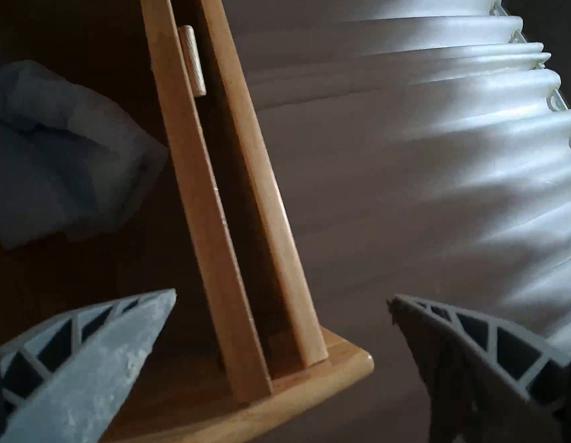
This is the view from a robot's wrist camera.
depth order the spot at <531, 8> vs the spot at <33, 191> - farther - The spot at <531, 8>
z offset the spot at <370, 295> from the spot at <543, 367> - 98.5 cm
